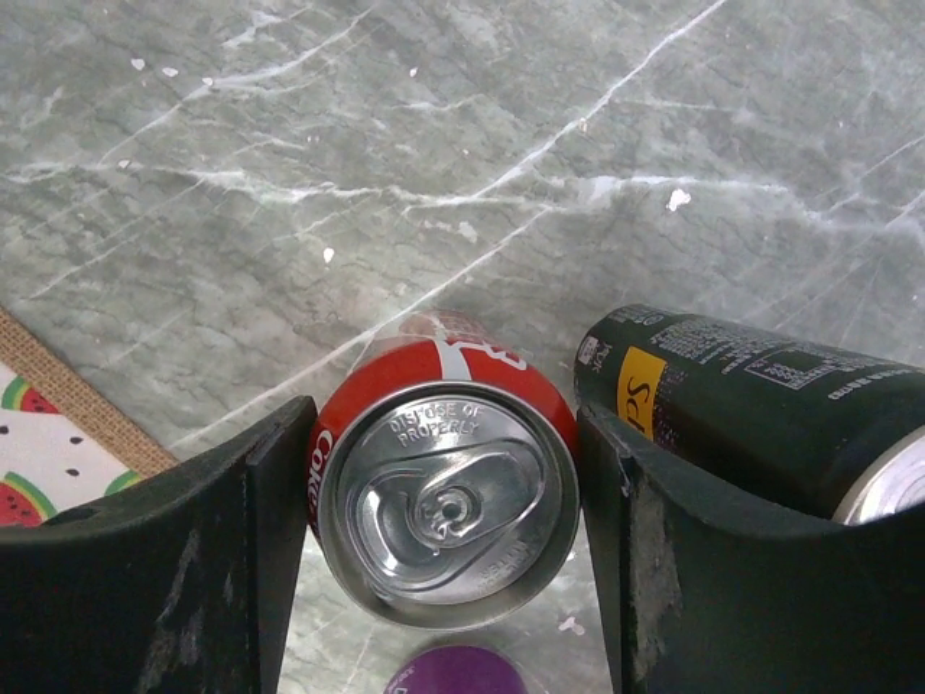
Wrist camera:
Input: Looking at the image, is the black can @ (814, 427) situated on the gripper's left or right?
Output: right
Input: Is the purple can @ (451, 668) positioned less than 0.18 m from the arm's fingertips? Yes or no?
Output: Yes
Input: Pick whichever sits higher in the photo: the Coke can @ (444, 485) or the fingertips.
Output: The fingertips
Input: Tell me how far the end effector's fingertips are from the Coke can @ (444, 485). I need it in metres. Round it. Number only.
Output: 0.04
